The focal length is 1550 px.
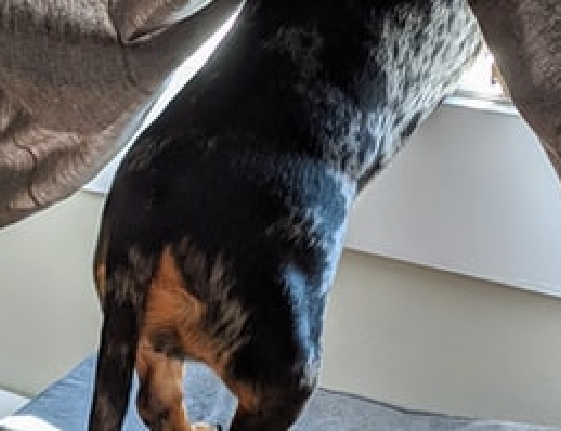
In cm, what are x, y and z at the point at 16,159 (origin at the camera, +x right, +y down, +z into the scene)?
(-20, -4, 118)

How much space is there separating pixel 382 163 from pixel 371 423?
0.79ft

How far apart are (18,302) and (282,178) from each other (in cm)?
73

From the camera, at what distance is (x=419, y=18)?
100 centimetres

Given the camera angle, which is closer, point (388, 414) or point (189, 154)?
point (189, 154)

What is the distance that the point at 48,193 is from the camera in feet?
3.86

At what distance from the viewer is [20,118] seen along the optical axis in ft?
3.82

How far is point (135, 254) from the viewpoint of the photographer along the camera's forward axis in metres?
0.98

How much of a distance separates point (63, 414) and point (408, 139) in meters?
0.35

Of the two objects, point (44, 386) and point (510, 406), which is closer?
point (510, 406)

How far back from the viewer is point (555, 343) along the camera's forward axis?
3.90ft

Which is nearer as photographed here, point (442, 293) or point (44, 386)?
point (442, 293)

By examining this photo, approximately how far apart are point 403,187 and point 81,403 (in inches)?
12.1

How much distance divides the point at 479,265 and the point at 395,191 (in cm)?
9

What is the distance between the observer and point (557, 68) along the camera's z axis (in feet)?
2.85

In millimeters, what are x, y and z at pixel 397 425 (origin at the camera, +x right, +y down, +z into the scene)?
(90, 162, 1187)

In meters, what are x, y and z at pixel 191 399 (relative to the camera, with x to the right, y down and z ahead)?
(-0.07, 0.14, 1.22)

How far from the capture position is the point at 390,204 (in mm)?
1239

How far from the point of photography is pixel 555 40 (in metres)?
0.87

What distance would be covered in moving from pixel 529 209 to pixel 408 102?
160 millimetres

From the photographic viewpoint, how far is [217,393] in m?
1.24

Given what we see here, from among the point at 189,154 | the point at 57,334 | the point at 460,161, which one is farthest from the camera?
the point at 57,334

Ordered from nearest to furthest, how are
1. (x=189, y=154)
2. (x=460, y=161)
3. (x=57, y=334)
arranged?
(x=189, y=154)
(x=460, y=161)
(x=57, y=334)
